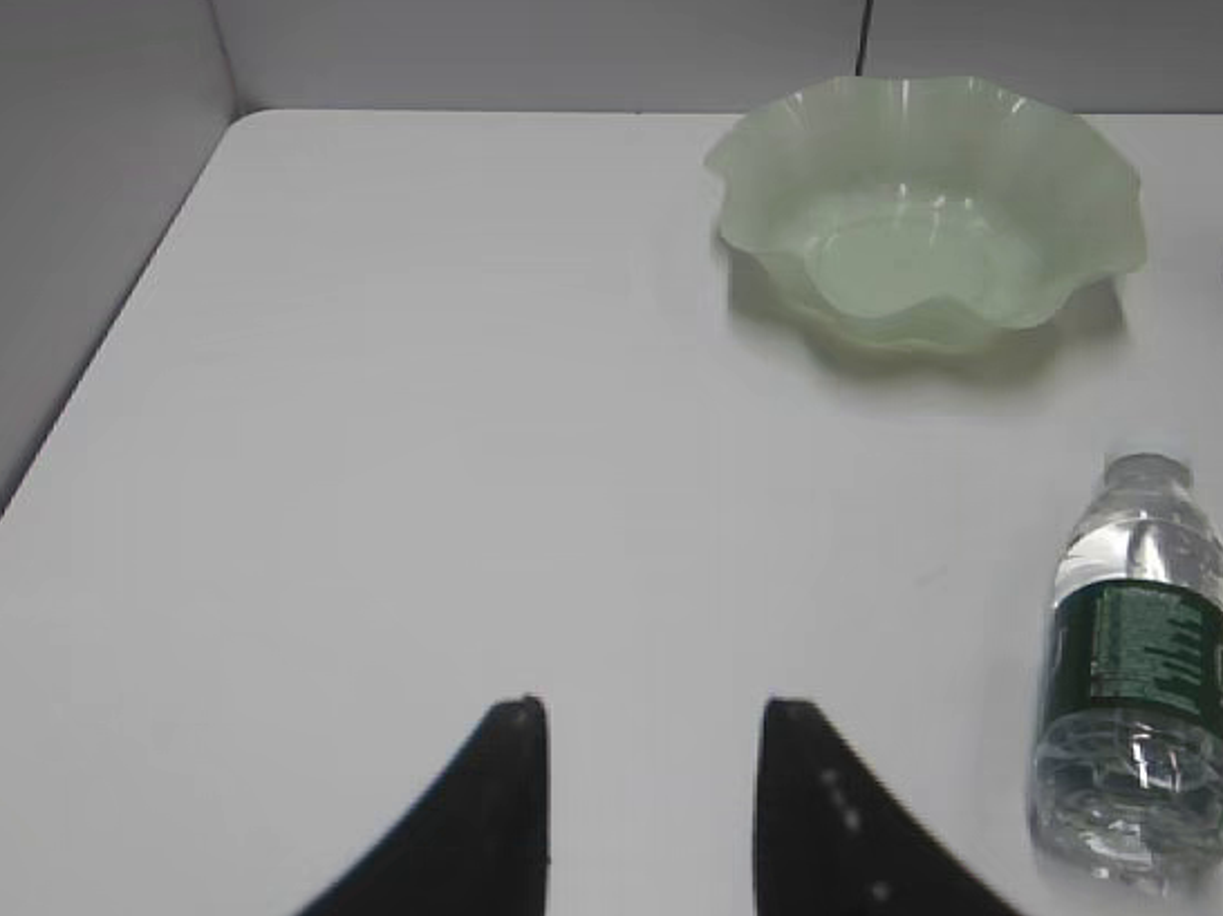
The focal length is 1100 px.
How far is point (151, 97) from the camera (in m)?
0.610
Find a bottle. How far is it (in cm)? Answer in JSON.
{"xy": [1145, 673], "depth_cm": 34.9}
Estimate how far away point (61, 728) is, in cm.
40.8
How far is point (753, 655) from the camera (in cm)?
42.3
